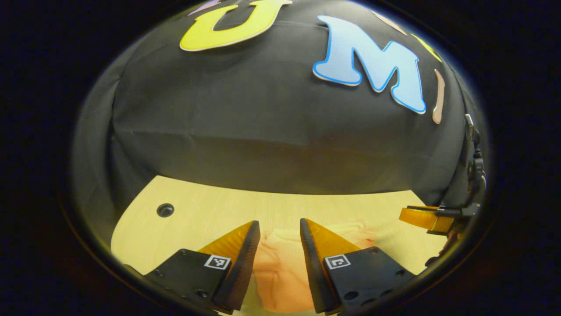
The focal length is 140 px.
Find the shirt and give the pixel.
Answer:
(280, 272)

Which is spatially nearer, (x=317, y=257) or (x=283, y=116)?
(x=317, y=257)

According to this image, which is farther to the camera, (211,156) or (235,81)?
(211,156)

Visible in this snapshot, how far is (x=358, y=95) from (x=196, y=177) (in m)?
0.535

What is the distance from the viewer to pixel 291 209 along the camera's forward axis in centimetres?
37.0

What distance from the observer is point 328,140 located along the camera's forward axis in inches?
13.27

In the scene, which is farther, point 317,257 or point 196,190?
point 196,190

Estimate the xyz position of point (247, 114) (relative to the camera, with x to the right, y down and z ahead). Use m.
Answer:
(-0.079, -0.125, 0.311)

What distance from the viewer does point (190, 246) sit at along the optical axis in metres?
0.203

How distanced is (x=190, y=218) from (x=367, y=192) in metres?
0.593

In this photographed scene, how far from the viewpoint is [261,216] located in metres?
0.335

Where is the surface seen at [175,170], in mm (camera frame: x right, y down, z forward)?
(-351, 37, 371)

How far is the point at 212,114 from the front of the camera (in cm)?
30.4

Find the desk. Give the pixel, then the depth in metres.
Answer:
(197, 211), 0.303 metres

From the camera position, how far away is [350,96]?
0.280 meters

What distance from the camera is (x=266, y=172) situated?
1.247 feet

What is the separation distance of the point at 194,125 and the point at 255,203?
29.6 centimetres

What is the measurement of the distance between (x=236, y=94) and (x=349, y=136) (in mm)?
309

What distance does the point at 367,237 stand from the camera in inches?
10.96
